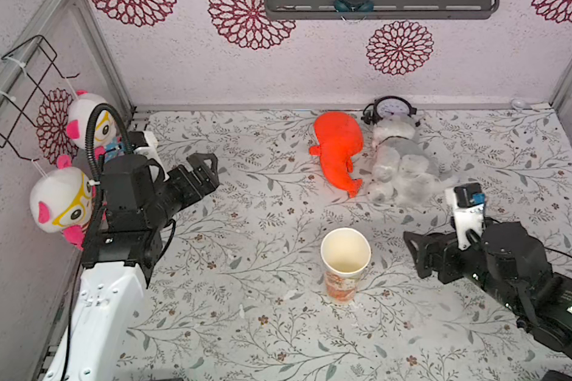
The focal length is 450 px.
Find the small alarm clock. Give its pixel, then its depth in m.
(383, 106), 1.216 m
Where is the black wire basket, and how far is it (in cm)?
(12, 109), 76.9 cm
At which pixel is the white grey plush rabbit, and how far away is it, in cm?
(402, 172), 96.6 cm
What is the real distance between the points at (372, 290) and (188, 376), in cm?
37.7
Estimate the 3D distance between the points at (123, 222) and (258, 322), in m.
0.386
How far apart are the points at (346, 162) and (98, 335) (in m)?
0.691
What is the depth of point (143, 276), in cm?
55.8
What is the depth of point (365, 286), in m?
0.920
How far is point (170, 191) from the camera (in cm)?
69.7
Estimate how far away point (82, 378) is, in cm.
43.0
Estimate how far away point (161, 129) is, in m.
1.193
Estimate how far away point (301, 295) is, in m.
0.908
